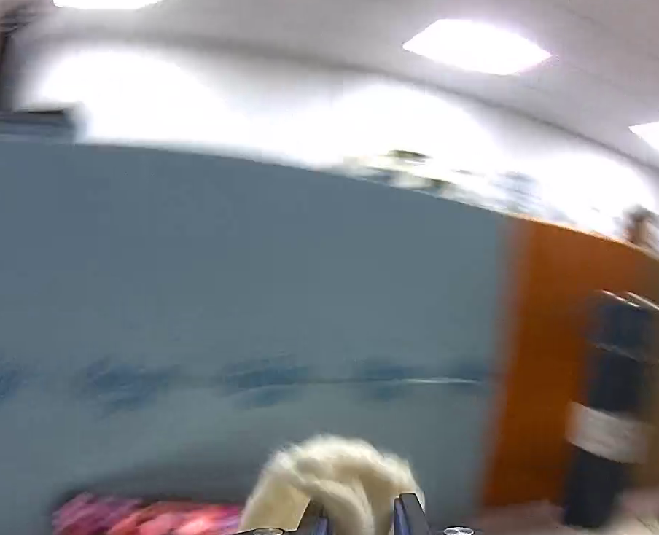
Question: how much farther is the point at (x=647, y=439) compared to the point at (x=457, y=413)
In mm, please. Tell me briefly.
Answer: by 120 millimetres

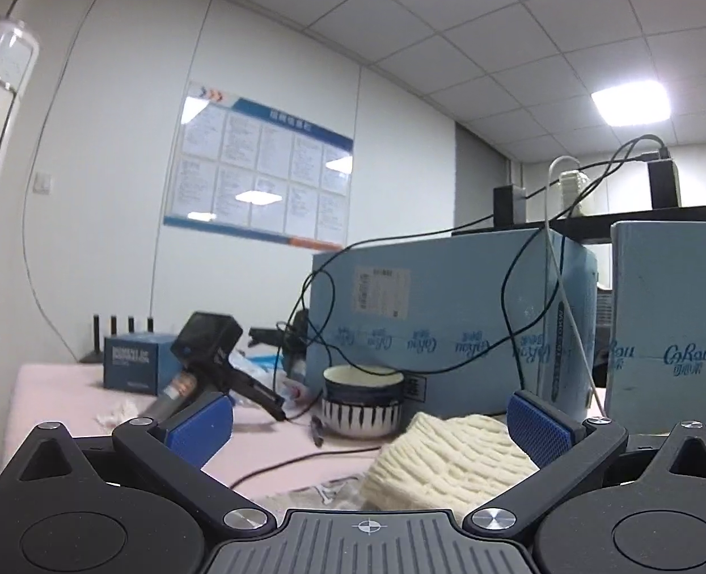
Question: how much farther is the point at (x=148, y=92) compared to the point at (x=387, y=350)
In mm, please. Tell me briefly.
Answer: by 1205 millimetres

